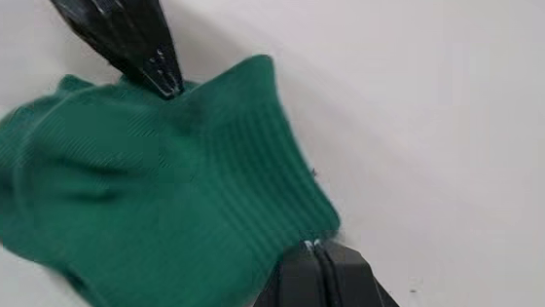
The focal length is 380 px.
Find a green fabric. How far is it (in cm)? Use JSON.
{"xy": [164, 207], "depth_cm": 12.1}
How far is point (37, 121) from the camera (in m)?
0.125
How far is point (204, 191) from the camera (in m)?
0.122
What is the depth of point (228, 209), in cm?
11.9
